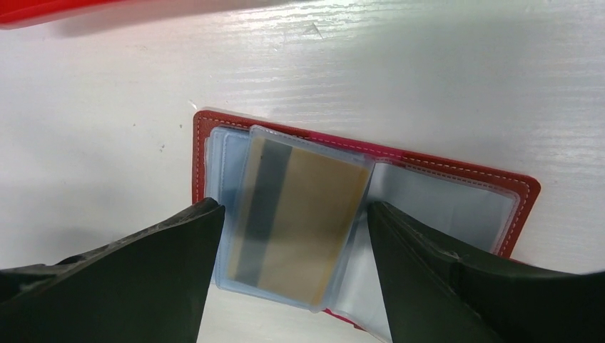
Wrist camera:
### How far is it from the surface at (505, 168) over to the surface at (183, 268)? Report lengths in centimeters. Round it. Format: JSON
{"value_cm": 14}

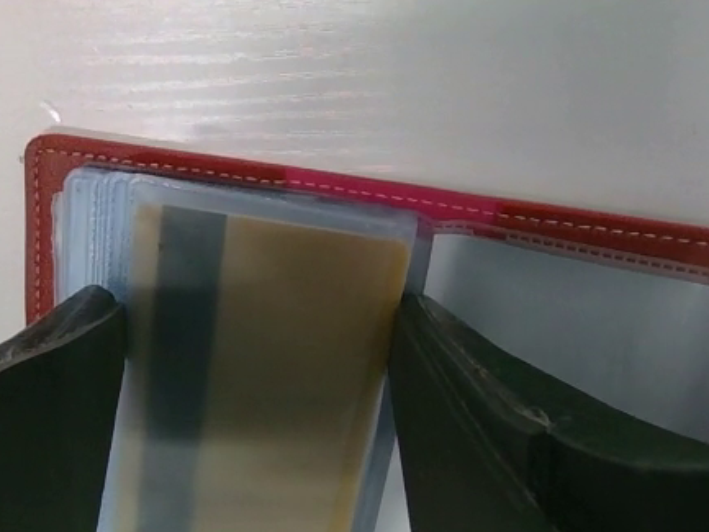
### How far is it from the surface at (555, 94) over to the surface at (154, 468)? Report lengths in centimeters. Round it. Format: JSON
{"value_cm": 12}

